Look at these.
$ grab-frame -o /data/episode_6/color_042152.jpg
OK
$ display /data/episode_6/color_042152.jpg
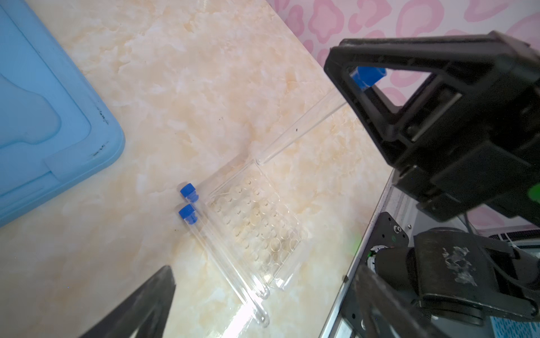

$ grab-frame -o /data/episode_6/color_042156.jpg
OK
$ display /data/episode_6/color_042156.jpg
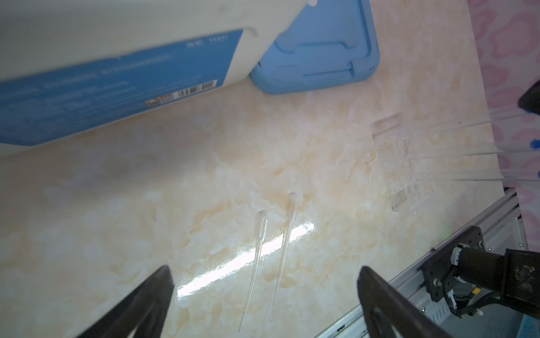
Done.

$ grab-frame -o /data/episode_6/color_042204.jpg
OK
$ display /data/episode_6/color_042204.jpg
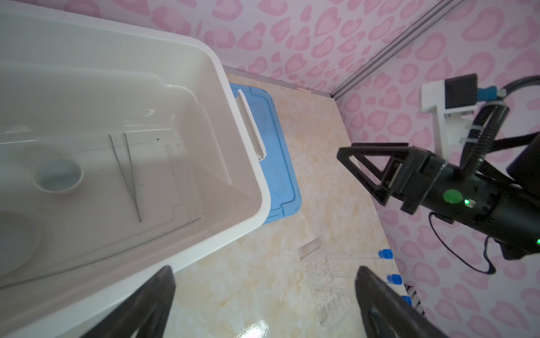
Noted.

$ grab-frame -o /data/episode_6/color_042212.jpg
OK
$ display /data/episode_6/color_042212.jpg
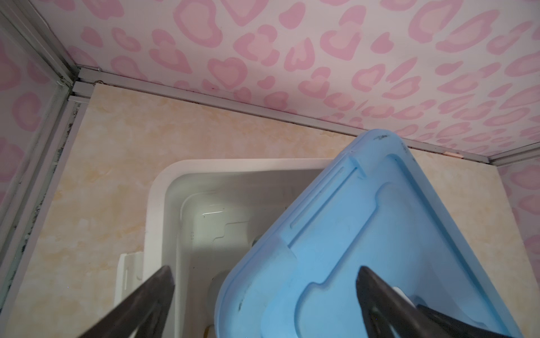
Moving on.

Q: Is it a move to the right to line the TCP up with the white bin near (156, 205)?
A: No.
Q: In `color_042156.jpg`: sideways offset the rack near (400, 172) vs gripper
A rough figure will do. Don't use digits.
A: Right two hundred sixty-one millimetres.
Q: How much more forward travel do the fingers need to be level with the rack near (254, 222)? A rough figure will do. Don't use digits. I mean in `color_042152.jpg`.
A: One hundred forty millimetres.
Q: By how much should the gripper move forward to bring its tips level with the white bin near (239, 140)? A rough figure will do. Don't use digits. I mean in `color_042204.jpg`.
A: One hundred sixty-four millimetres.
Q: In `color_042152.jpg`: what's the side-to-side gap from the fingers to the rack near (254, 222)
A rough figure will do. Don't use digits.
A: Left ten millimetres.
